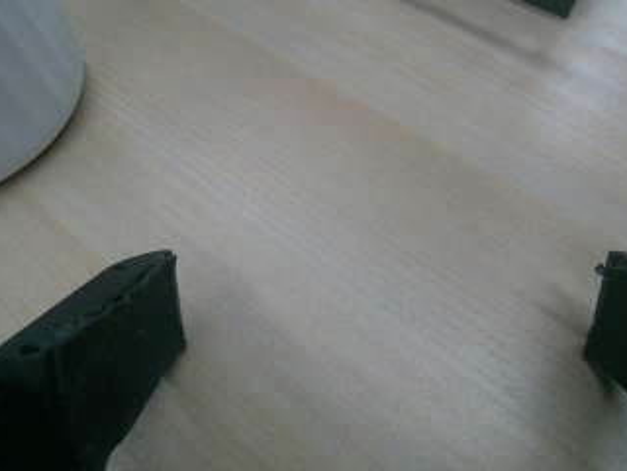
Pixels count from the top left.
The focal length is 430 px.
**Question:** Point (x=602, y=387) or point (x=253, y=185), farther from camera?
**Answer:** Point (x=253, y=185)

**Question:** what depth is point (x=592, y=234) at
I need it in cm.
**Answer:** About 10.6 cm

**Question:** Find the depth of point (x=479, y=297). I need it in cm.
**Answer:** About 10.1 cm

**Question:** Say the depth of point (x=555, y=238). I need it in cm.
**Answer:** About 10.6 cm

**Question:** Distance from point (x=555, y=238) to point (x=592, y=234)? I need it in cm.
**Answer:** About 1.0 cm

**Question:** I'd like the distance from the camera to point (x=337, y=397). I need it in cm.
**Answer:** About 9.3 cm

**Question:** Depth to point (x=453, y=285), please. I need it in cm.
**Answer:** About 10.3 cm

